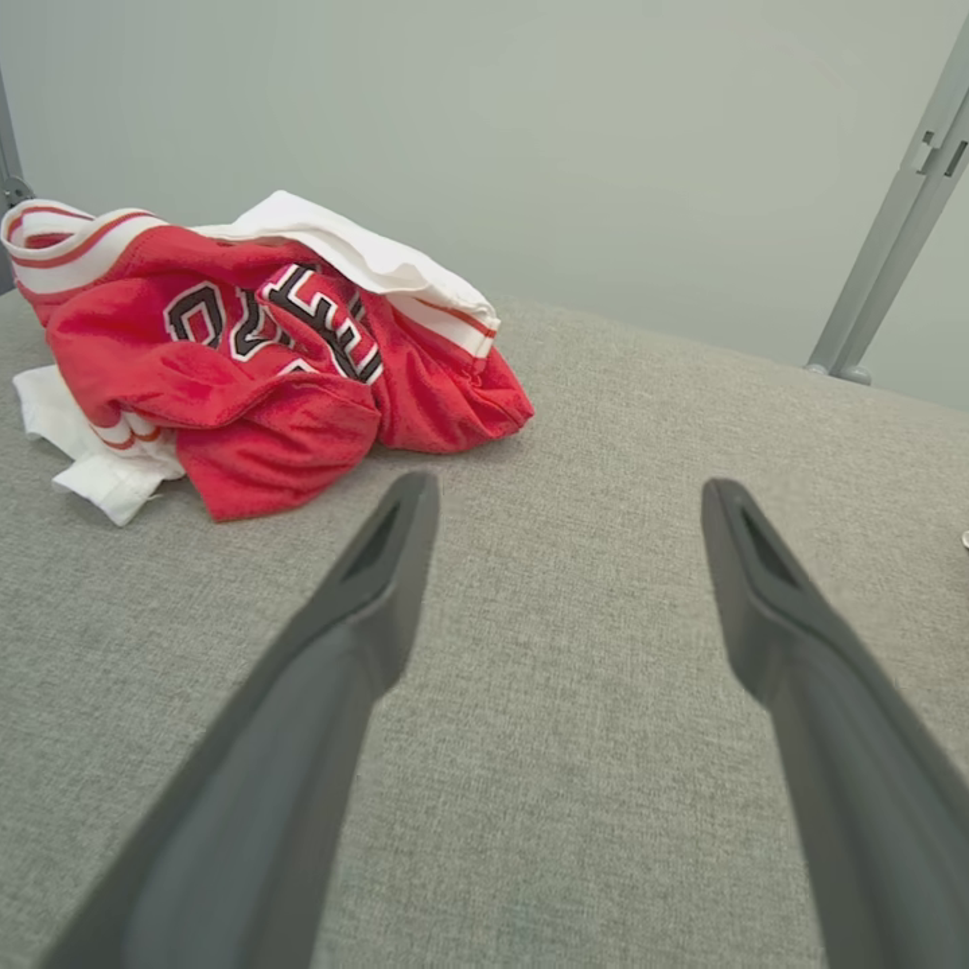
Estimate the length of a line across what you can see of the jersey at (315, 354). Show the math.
Physical size ~ 15.5 cm
Edges: (56, 361), (497, 350)
Size in pixels = sqrt((497 - 56)**2 + (361 - 350)**2) = 441 px
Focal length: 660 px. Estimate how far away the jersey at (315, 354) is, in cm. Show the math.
Distance = focal length * physical size / size in pixels = 660 * 15.5 / 441 = 23.2 cm
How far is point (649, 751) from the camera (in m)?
0.19
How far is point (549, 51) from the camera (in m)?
0.60
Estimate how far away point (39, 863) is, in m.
0.15
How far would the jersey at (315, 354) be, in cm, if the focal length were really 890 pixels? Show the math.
Distance = focal length * physical size / size in pixels = 890 * 15.5 / 441 = 31.3 cm
